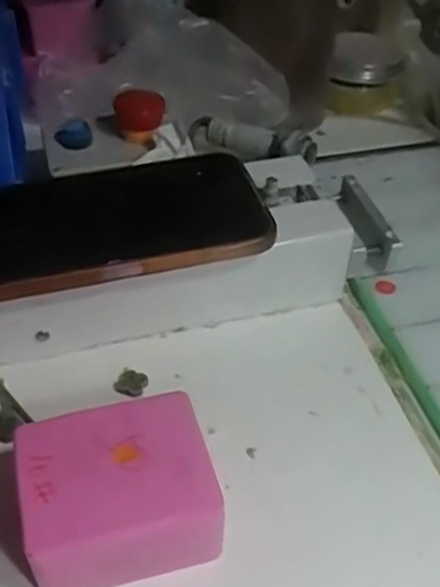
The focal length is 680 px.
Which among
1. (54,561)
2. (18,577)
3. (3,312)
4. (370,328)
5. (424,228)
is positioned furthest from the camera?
(424,228)

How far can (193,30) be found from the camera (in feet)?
1.447

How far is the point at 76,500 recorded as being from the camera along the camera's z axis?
0.226 metres

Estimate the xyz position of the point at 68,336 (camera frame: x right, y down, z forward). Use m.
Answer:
(-0.071, 0.020, 0.316)

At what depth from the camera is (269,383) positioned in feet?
1.040

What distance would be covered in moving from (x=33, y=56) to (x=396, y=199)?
0.892ft

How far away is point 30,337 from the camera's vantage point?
0.311 metres

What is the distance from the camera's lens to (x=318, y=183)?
1.218ft

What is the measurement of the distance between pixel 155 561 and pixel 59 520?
39 mm

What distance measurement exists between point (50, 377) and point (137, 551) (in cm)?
12.5

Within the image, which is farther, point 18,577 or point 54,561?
point 18,577

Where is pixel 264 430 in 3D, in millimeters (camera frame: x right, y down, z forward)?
(20, 60, 295)

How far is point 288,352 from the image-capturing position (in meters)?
0.331

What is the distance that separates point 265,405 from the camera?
12.08 inches

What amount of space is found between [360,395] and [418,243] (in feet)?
0.354

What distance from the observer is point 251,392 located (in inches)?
12.40

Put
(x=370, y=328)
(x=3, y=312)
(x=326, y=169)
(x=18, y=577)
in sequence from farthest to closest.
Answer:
(x=326, y=169) → (x=370, y=328) → (x=3, y=312) → (x=18, y=577)

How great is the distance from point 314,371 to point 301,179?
4.08 inches

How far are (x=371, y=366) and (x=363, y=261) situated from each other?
0.184 ft

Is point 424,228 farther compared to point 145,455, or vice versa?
point 424,228

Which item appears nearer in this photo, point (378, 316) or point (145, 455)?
point (145, 455)

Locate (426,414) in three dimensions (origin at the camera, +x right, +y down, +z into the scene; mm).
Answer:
(92, 54, 303)

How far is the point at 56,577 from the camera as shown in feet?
0.727
